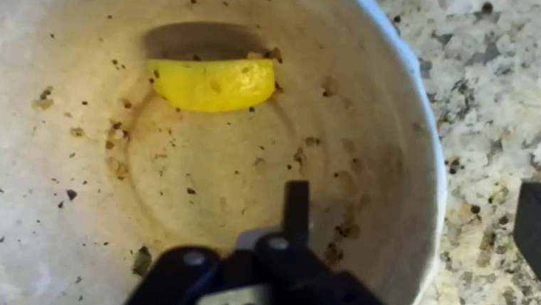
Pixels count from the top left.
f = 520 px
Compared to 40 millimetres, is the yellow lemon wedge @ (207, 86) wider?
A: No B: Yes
A
